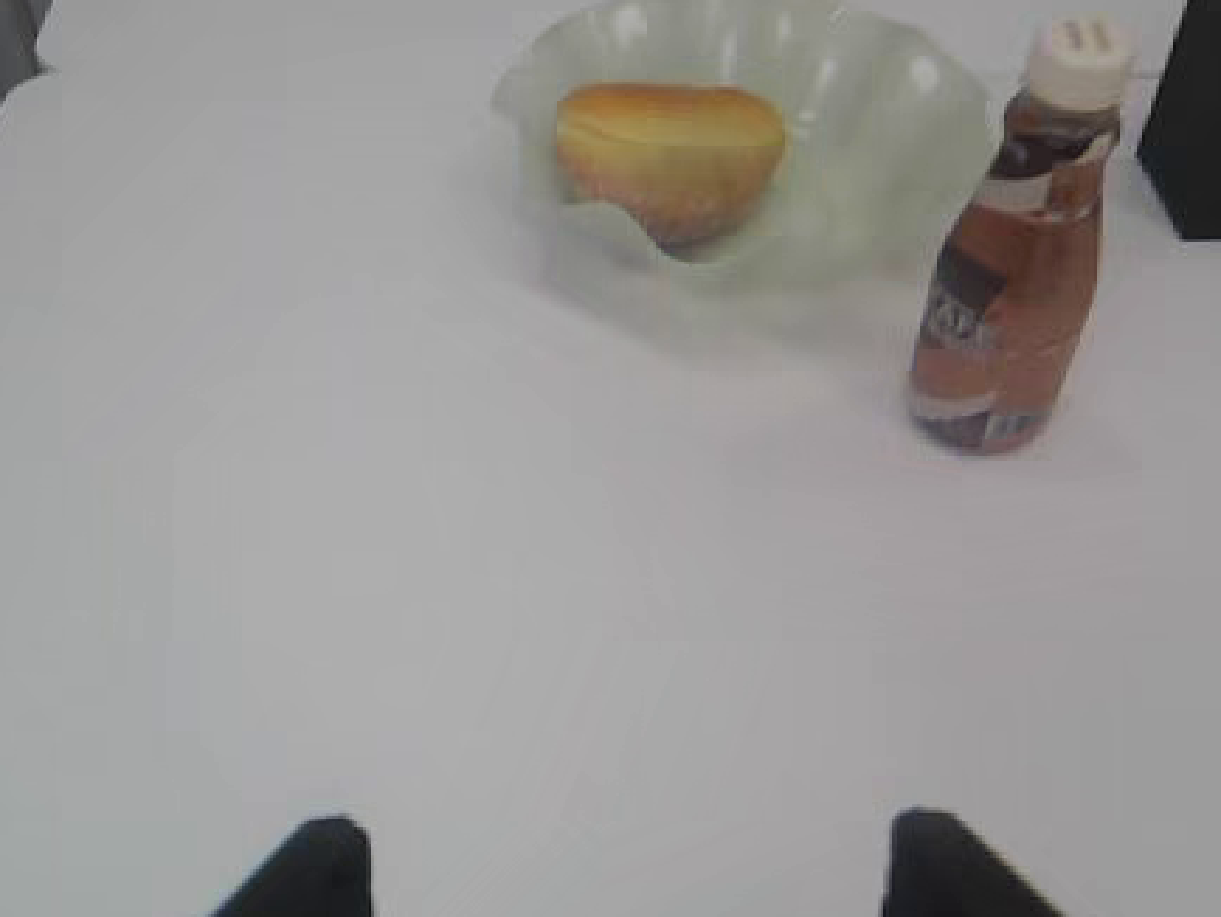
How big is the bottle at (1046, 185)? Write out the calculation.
Actual span ≈ 16.0 cm
Edges: (959, 448), (1101, 21)
Apparent span = sqrt((1101 - 959)^2 + (448 - 21)^2) = 450 px
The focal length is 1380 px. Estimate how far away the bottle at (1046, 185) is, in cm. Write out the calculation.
Depth = focal length * actual span / apparent span = 1380 * 16.0 / 450 = 49.1 cm
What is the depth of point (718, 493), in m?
0.52
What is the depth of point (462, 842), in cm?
42.0
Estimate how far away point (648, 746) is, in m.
0.44
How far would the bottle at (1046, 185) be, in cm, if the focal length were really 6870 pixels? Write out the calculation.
Depth = focal length * actual span / apparent span = 6870 * 16.0 / 450 = 244.3 cm
